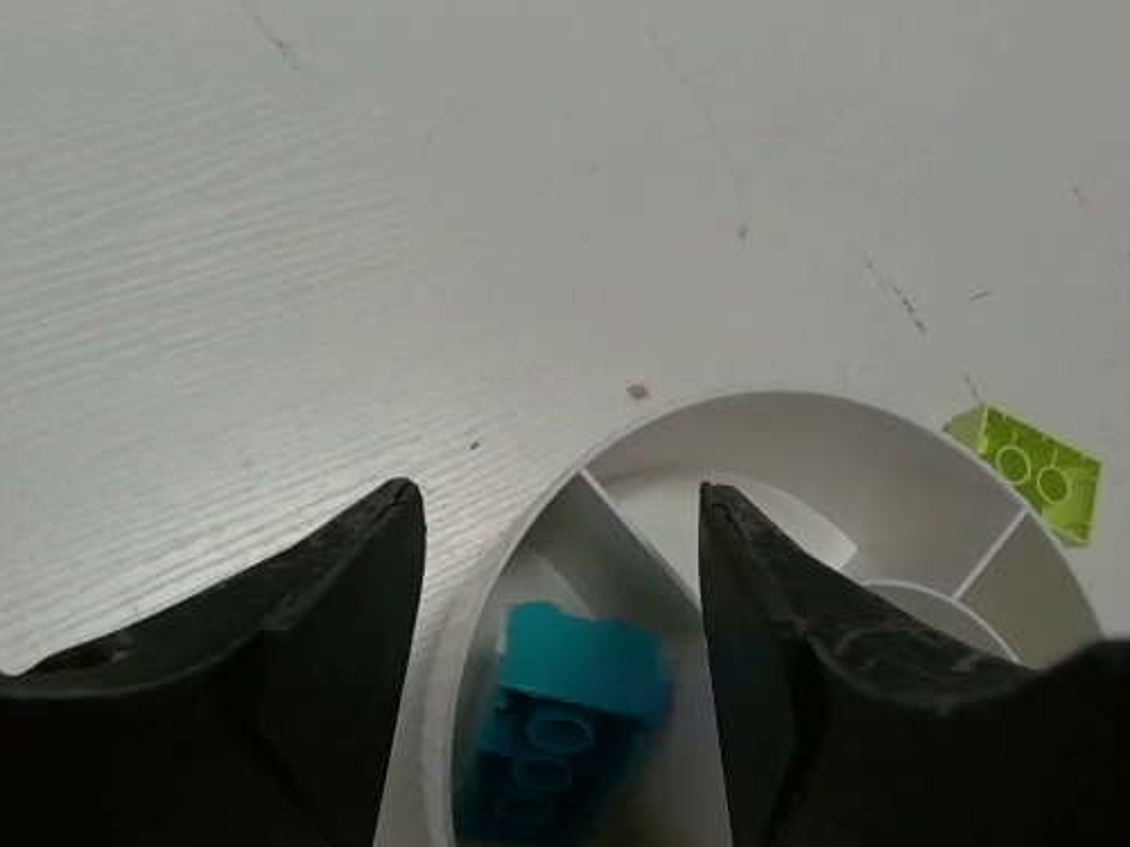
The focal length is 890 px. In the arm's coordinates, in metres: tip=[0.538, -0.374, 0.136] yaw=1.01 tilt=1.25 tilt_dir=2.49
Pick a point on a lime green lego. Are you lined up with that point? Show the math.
Lime green lego: at (1052, 473)
Going straight down, the gripper lands at: (485, 575)
Offset right in the image ≈ 0.189 m
Offset up in the image ≈ 0.045 m
Image right, in the arm's axes = (cos(yaw), sin(yaw)) = (cos(1.01), sin(1.01)) = (0.532, 0.847)
Image up, in the arm's axes = (-sin(yaw), cos(yaw)) = (-0.847, 0.532)
Move = offset right · image right + offset up · image up = 0.189 · (0.532, 0.847) + 0.045 · (-0.847, 0.532) = (0.062, 0.184) m
Goal = tip + move = (0.538, -0.374) + (0.062, 0.184) = (0.600, -0.190) m
Distance to move = √(0.062² + 0.184²) = 0.194 m
Lined up (within 0.02 m)? 0.194 ≥ 0.02, so no
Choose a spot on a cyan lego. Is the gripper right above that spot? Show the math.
Cyan lego: at (579, 701)
Going straight down, the gripper lands at: (485, 575)
Offset right in the image ≈ 0.010 m
Offset up in the image ≈ -0.031 m
Image right, in the arm's axes = (cos(yaw), sin(yaw)) = (cos(1.01), sin(1.01)) = (0.532, 0.847)
Image up, in the arm's axes = (-sin(yaw), cos(yaw)) = (-0.847, 0.532)
Move = offset right · image right + offset up · image up = 0.010 · (0.532, 0.847) + (-0.031) · (-0.847, 0.532) = (0.032, -0.008) m
Goal = tip + move = (0.538, -0.374) + (0.032, -0.008) = (0.570, -0.382) m
Distance to move = √(0.032² + (-0.008)²) = 0.033 m
Lined up (within 0.02 m)? 0.033 ≥ 0.02, so no
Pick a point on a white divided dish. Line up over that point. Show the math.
White divided dish: at (871, 491)
Going straight down, the gripper lands at: (485, 575)
Offset right in the image ≈ 0.096 m
Offset up in the image ≈ 0.022 m
Image right, in the arm's axes = (cos(yaw), sin(yaw)) = (cos(1.01), sin(1.01)) = (0.532, 0.847)
Image up, in the arm's axes = (-sin(yaw), cos(yaw)) = (-0.847, 0.532)
Move = offset right · image right + offset up · image up = 0.096 · (0.532, 0.847) + 0.022 · (-0.847, 0.532) = (0.032, 0.093) m
Goal = tip + move = (0.538, -0.374) + (0.032, 0.093) = (0.570, -0.281) m
Distance to move = √(0.032² + 0.093²) = 0.098 m
Lined up to begin with (within 0.02 m)? 0.098 ≥ 0.02, so no
